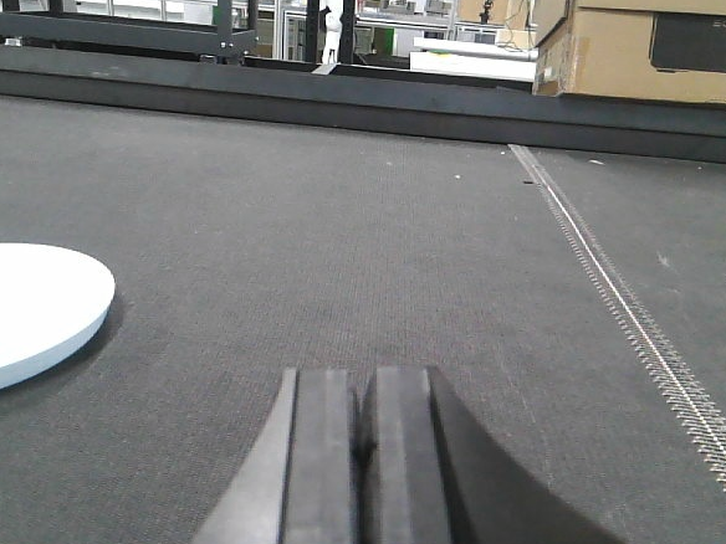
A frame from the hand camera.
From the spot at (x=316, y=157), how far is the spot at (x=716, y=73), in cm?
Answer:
58.2 centimeters.
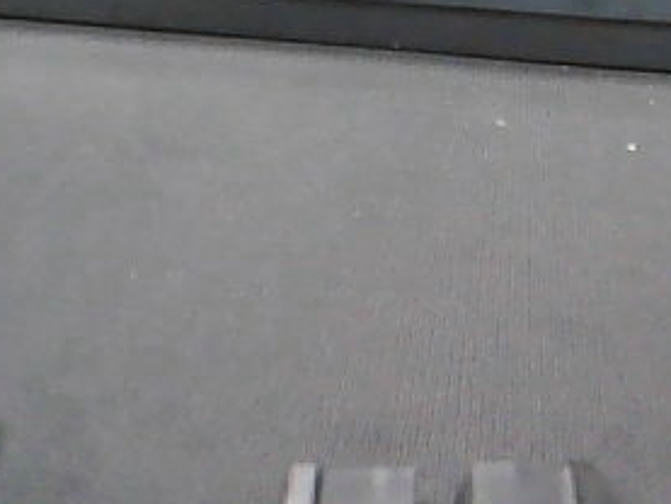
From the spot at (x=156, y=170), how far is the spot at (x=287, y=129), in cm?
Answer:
11.3 centimeters.
